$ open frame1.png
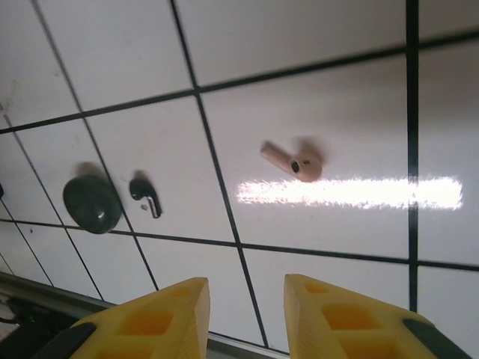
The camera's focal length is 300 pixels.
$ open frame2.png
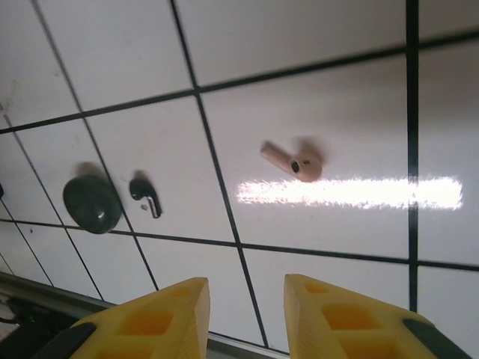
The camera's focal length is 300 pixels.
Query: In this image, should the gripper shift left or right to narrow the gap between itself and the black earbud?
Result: left
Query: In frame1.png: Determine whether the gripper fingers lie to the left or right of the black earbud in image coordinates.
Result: right
